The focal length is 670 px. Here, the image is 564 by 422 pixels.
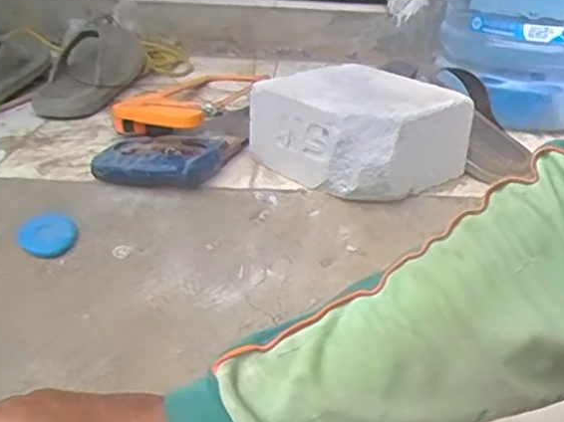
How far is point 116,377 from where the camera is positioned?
0.581 meters

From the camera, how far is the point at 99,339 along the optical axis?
1.979 feet

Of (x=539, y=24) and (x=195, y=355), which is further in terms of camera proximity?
(x=539, y=24)

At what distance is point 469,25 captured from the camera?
3.070 ft

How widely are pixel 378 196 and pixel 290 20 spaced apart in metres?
0.654

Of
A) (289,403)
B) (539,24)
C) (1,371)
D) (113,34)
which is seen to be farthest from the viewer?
(113,34)

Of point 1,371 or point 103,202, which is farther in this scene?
point 103,202

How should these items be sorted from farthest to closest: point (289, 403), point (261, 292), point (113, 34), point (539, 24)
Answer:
point (113, 34) > point (539, 24) > point (261, 292) > point (289, 403)

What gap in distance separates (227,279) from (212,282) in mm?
15

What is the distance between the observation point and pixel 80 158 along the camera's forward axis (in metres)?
0.800

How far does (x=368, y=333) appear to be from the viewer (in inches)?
12.54

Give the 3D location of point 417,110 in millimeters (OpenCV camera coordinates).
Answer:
(141, -104, 692)

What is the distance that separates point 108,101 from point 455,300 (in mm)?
758

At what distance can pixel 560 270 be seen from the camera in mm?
311

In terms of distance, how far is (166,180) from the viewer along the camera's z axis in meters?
0.729

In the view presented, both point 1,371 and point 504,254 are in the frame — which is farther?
point 1,371

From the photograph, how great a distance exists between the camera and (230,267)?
0.670 metres

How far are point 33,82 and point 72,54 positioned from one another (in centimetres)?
7.3

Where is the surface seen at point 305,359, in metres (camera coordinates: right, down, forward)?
(0.011, 0.070, 0.315)

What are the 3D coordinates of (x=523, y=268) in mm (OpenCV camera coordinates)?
(114, 27, 312)

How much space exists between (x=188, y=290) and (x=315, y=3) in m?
0.792

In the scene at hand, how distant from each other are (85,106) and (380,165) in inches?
18.22

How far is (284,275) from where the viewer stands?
0.662 m
